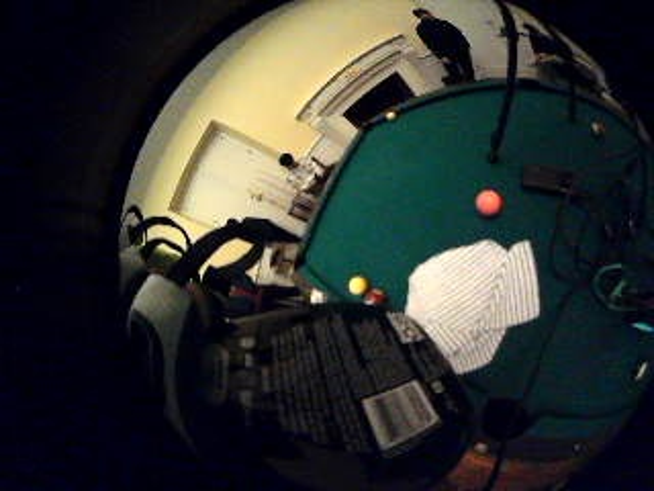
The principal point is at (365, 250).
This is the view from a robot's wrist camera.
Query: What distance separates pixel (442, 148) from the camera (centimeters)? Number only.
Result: 44.2
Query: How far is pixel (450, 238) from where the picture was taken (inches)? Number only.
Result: 13.6
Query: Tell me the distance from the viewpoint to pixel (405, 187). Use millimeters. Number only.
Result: 507
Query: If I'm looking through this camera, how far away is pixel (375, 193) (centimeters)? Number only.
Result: 62.6
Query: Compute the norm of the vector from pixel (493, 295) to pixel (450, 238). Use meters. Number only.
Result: 0.167
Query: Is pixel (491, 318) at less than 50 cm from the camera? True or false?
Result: true
